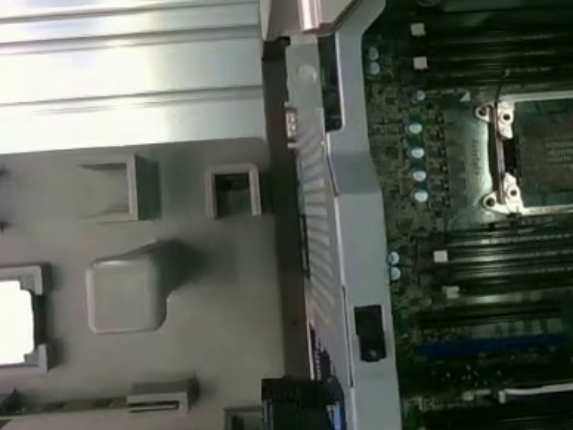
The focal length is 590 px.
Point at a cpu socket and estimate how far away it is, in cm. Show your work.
Location: (564, 154)
Edge pixels: (557, 92), (567, 211)
Apparent size = √((567 - 557)² + (211 - 92)²) = 119 px
Physical size ≈ 7.4 cm
Distance = focal length × physical size / apparent size = 590 × 7.4 / 119 = 36.7 cm
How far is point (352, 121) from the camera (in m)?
0.223
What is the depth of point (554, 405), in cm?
35.0
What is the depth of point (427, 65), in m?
0.359
